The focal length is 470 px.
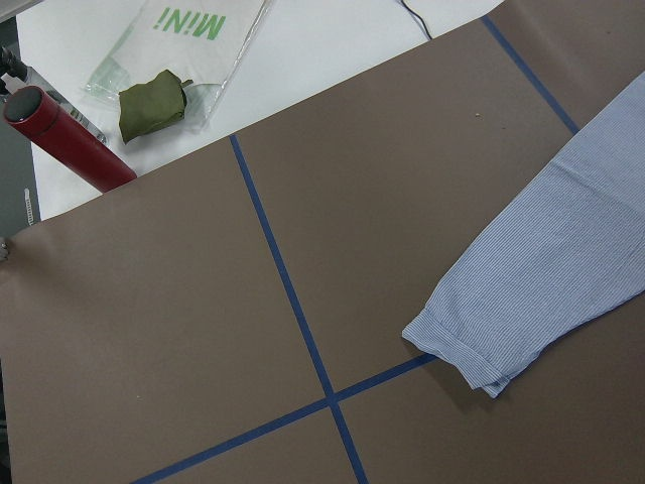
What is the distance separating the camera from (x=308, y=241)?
1.951 feet

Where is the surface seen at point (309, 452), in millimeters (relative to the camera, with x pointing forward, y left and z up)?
(501, 14, -222)

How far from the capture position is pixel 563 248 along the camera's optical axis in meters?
0.524

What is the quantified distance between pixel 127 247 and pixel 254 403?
286 millimetres

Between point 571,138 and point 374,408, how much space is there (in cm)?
39.9

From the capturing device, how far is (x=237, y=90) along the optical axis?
84.8cm

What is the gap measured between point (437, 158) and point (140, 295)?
1.396ft

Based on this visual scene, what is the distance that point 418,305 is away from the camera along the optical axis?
0.536 metres

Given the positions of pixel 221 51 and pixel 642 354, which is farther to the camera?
pixel 221 51

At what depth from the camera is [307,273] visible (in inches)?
22.77

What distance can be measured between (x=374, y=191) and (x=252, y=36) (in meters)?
0.480

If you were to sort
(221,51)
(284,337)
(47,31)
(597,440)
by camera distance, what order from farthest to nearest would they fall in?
(47,31) → (221,51) → (284,337) → (597,440)

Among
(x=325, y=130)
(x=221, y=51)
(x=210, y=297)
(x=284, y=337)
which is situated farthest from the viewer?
(x=221, y=51)

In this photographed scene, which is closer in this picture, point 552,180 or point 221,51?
point 552,180

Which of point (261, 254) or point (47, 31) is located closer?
point (261, 254)

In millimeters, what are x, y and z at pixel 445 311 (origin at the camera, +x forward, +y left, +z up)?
(521, -137, -74)

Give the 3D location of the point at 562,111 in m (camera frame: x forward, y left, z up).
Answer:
(0.589, -0.302, 0.168)

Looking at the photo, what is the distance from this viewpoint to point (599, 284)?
502 millimetres

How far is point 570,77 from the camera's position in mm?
604

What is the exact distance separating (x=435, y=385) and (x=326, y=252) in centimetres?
20.1

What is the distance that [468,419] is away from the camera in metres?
0.482

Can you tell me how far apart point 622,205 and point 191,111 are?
26.96 inches

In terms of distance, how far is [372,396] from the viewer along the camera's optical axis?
509 millimetres
